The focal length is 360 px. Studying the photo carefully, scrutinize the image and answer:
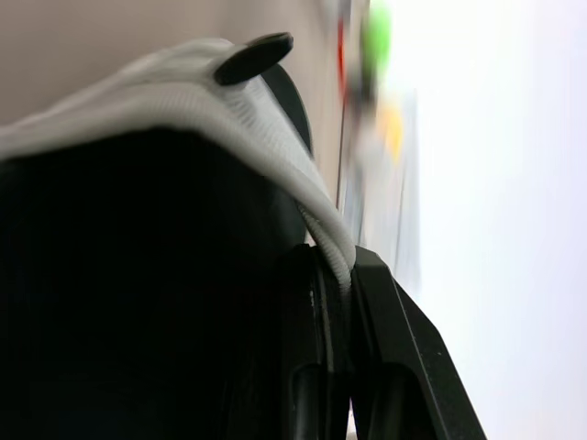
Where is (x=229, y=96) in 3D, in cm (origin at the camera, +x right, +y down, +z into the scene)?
(-1.2, -2.3, 6.7)

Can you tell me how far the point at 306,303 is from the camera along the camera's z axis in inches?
2.53

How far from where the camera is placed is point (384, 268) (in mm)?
73

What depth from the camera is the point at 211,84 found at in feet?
0.221

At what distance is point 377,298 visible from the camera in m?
0.066

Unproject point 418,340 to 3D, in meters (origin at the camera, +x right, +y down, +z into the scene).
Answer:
(0.022, 0.021, 0.062)

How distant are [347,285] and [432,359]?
0.065 ft

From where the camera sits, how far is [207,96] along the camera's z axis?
65 mm

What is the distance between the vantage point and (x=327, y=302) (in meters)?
0.066

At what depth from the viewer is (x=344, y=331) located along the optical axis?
0.211 feet

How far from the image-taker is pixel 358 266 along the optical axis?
0.072 metres

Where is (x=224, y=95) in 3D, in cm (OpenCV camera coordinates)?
(-1.3, -2.4, 6.7)

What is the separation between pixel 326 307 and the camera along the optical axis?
65 millimetres
